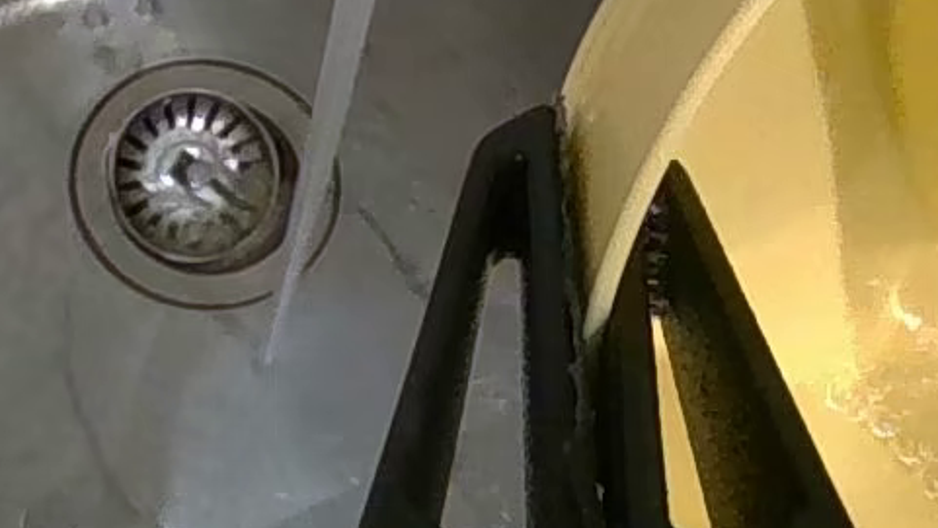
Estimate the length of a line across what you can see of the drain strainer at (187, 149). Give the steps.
Physical size ≈ 11.2 cm
Edge pixels: (164, 300), (202, 62)
Size in pixels = √((202 - 164)² + (300 - 62)²) = 241 px
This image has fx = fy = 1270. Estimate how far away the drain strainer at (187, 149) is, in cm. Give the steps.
Distance from the camera = focal length × physical size / size in pixels = 1270 × 11.2 / 241 = 59.0 cm
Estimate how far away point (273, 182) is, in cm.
57.6
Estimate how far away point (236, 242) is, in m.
0.564
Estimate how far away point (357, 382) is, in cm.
56.3
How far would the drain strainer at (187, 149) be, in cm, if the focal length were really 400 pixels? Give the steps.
Distance from the camera = focal length × physical size / size in pixels = 400 × 11.2 / 241 = 18.6 cm
